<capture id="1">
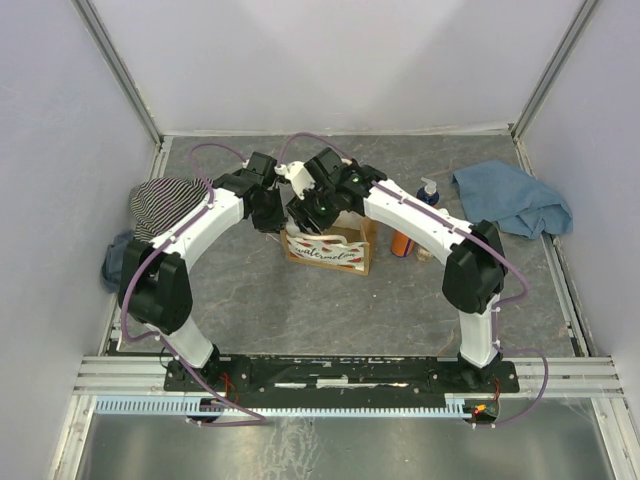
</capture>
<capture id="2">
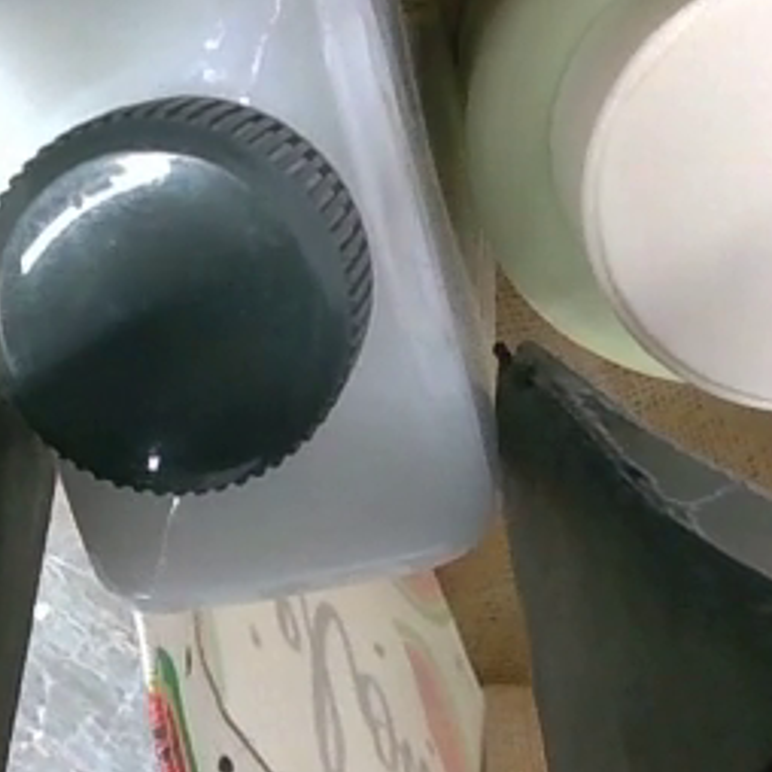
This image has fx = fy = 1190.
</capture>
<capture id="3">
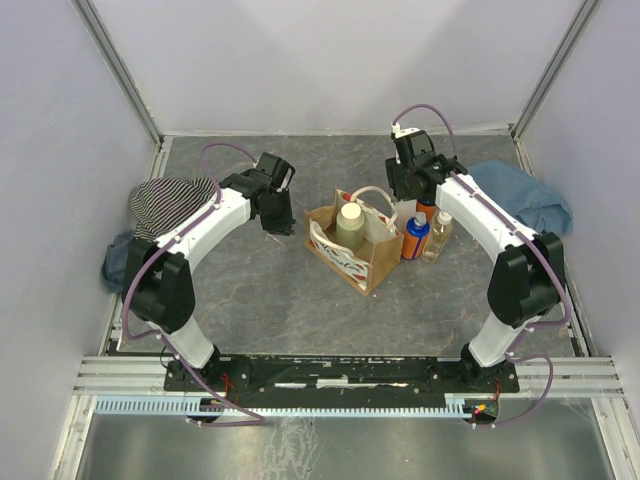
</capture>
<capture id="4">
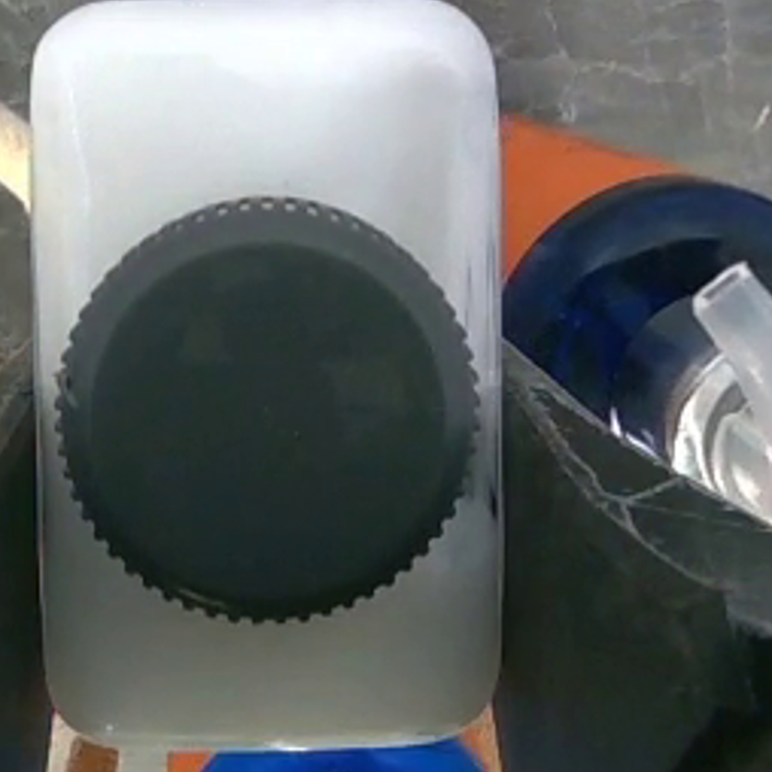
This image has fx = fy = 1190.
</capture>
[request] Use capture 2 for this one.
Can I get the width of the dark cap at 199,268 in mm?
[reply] 37 millimeters
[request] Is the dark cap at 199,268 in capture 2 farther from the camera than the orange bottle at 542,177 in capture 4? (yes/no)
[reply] no
